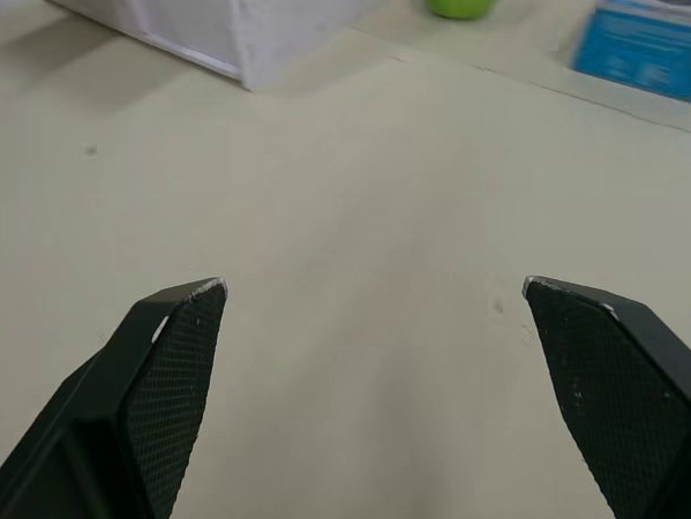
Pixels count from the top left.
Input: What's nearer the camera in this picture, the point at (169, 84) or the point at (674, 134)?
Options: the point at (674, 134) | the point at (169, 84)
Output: the point at (674, 134)
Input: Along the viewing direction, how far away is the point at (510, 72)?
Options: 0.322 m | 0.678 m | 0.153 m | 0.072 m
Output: 0.322 m
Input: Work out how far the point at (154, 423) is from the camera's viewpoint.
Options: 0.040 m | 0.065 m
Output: 0.065 m
